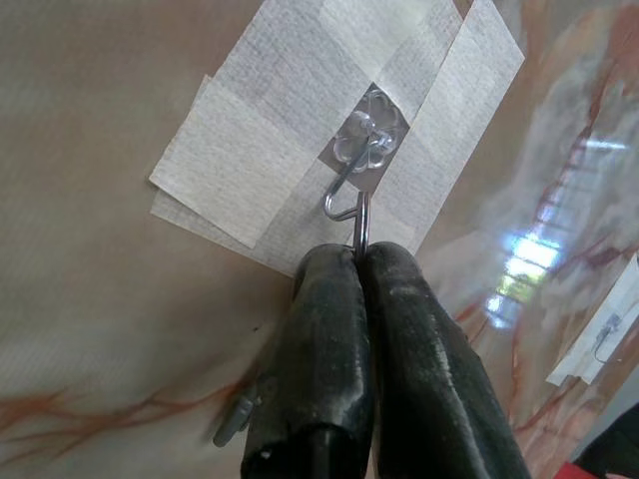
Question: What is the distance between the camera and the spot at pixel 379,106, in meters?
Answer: 0.110 m.

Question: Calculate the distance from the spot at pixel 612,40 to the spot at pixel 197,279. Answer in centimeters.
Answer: 18.5 cm.

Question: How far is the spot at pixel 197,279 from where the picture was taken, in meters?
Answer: 0.099 m.

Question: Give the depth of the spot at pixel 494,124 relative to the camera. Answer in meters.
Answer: 0.139 m.

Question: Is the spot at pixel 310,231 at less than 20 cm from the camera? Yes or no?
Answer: Yes.

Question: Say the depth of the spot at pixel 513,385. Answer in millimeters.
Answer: 248 mm.

